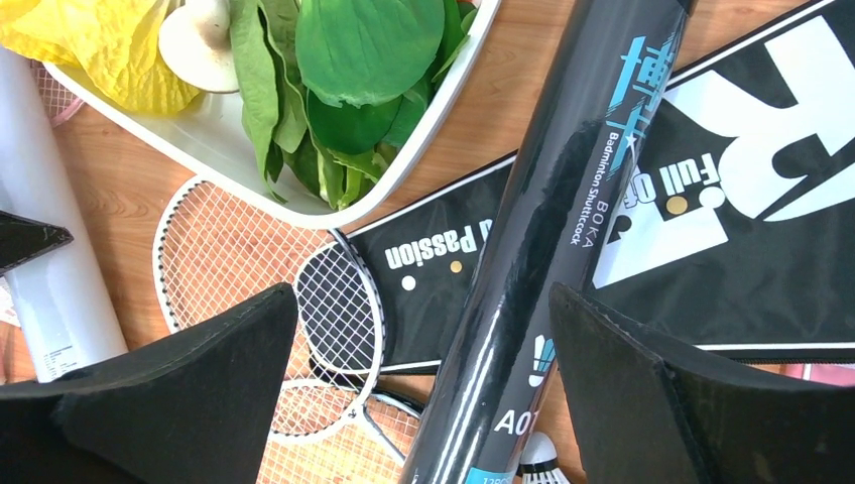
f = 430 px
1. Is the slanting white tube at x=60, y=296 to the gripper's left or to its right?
left
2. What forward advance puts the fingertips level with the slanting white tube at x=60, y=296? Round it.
roughly 12 centimetres
